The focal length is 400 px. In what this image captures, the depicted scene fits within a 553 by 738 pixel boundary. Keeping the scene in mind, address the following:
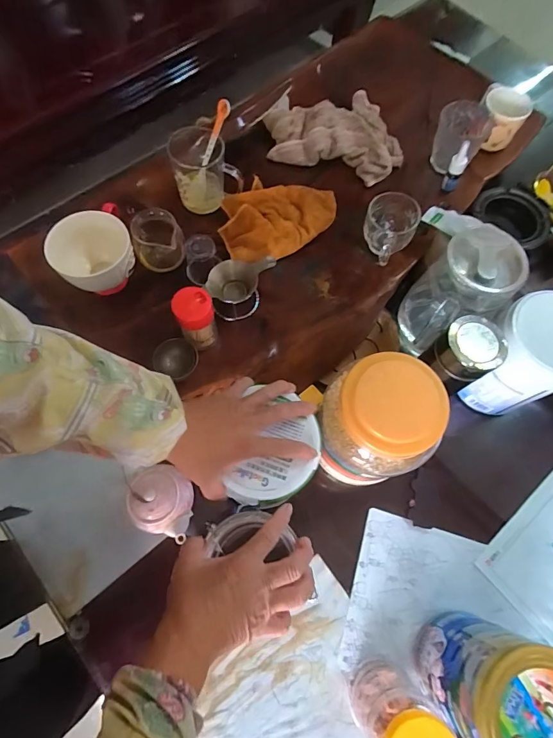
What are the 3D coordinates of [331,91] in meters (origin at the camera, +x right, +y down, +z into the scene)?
(0.110, -0.559, 0.810)

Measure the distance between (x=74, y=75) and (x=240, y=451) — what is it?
1.239m

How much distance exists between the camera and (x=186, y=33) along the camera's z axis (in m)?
1.111

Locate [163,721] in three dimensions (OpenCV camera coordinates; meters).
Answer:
(-0.076, 0.237, 0.270)

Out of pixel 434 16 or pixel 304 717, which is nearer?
pixel 304 717

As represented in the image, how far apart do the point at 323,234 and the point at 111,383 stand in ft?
1.587

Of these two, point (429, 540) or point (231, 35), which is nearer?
point (429, 540)

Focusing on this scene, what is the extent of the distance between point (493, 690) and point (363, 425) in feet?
0.905

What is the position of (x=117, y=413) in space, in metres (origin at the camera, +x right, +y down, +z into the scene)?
(-0.125, 0.035, 0.316)

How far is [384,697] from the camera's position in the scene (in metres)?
0.457

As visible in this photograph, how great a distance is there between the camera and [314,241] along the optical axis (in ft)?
2.178

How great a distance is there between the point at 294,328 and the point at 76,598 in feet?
1.565

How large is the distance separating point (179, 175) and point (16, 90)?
1020 millimetres

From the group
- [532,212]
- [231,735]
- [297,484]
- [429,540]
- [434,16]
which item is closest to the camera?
[297,484]

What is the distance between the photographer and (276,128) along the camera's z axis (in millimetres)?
728

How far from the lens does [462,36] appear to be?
99.6 centimetres

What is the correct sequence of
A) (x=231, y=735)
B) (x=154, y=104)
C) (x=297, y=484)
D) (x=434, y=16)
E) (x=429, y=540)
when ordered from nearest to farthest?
(x=297, y=484), (x=231, y=735), (x=429, y=540), (x=434, y=16), (x=154, y=104)

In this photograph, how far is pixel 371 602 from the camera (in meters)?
0.556

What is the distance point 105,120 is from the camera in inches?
46.24

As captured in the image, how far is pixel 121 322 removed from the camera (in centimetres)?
62.1

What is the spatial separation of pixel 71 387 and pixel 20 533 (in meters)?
0.405

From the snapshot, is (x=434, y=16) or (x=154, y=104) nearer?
(x=434, y=16)

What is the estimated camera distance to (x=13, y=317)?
271 millimetres
